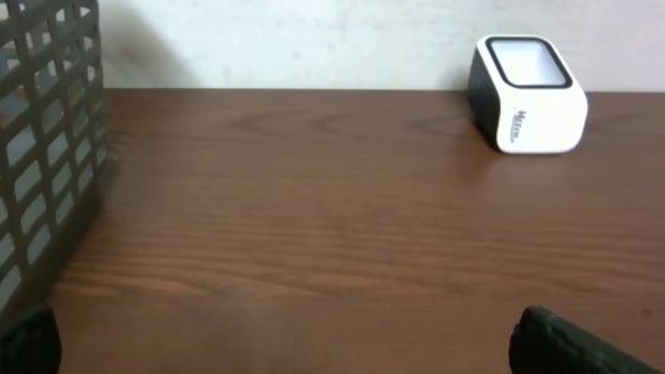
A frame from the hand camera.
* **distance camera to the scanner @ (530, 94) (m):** 0.47
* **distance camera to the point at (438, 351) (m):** 0.30
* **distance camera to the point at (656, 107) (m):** 0.62
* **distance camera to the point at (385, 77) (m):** 0.61
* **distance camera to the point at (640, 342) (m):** 0.32
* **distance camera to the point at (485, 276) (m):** 0.35
